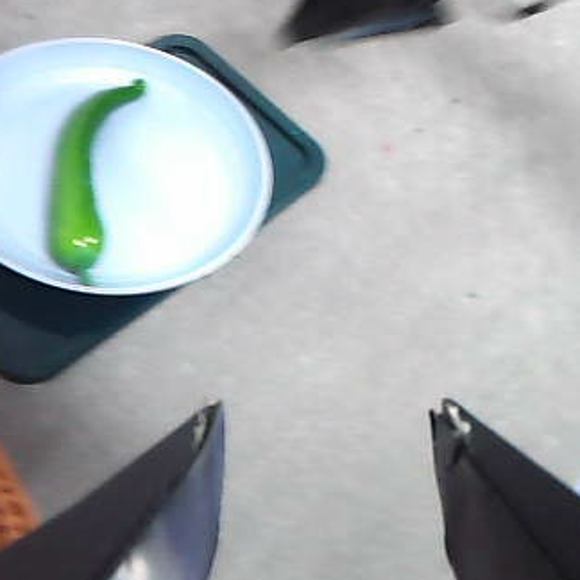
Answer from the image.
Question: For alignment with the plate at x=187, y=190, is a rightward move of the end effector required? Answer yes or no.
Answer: no

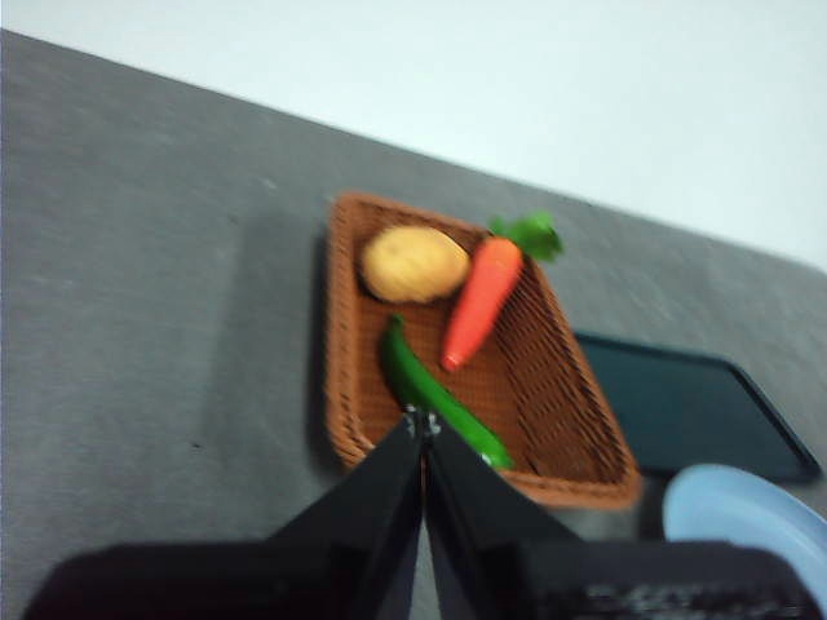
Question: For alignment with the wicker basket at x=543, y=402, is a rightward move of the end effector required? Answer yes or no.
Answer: yes

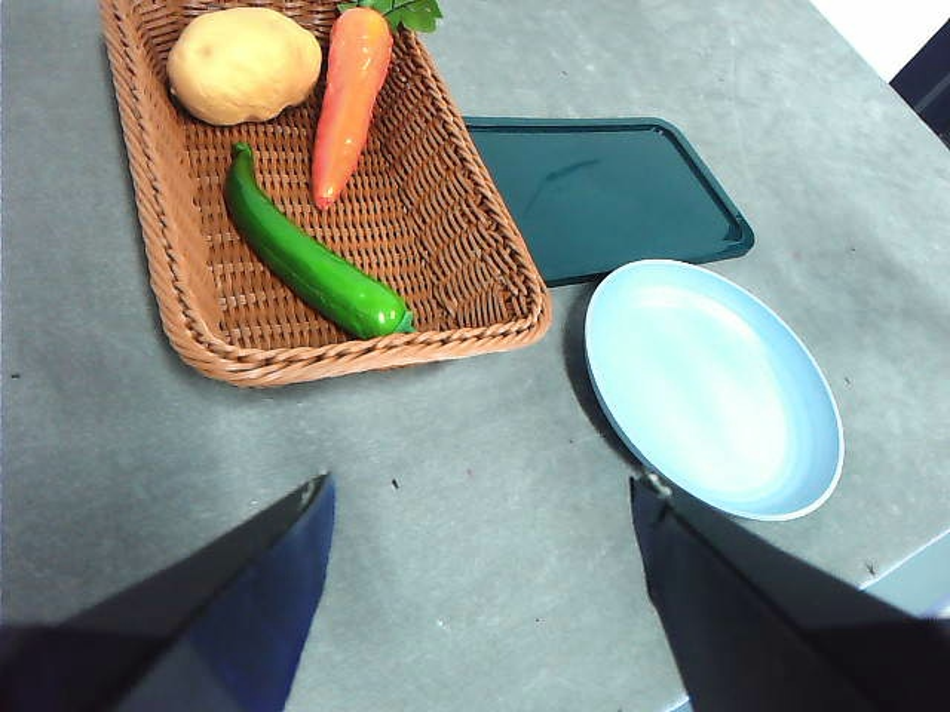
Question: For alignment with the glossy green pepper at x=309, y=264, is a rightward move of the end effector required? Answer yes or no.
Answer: no

